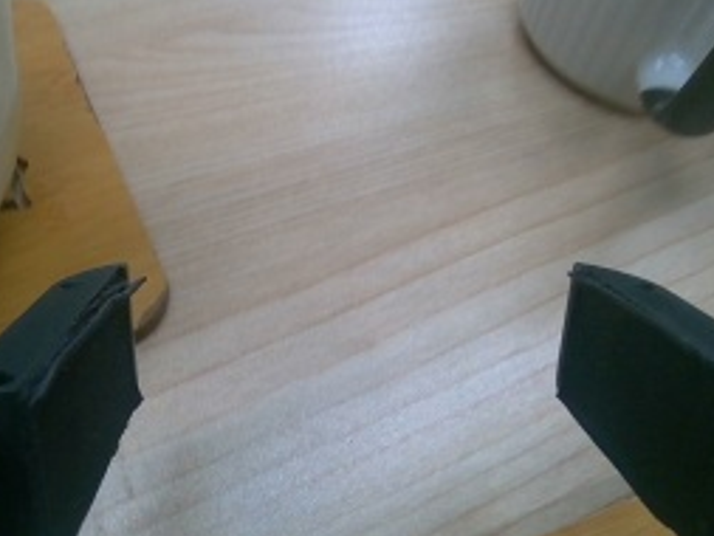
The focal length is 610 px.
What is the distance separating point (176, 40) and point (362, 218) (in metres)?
0.093

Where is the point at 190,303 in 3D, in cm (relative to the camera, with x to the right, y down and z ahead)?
(-4.1, 0.9, 14.7)

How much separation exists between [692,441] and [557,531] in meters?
0.058

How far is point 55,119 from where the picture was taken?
16.8cm

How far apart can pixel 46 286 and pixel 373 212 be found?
0.086 meters

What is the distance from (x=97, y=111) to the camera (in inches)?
6.96

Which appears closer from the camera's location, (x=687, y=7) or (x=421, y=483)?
(x=421, y=483)

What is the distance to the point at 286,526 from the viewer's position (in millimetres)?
123

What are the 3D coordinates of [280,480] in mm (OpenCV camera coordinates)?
(-16, 45, 127)

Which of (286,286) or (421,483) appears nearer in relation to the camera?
(421,483)

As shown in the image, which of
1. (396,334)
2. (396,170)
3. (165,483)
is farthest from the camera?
(396,170)

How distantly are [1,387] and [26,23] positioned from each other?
175 millimetres

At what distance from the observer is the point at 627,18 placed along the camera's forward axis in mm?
174

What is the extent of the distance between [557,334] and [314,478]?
0.226 ft

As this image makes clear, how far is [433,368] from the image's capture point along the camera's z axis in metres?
0.146

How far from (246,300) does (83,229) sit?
46 millimetres

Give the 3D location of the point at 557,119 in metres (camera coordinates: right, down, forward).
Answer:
(0.061, -0.046, 0.197)

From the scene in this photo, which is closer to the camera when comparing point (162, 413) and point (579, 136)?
point (162, 413)

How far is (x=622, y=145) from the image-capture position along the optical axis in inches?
7.62

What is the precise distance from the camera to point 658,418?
81mm

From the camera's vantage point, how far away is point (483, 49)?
21.2 centimetres

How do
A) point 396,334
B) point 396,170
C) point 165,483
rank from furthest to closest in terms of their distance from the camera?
1. point 396,170
2. point 396,334
3. point 165,483

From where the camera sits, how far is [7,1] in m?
0.108
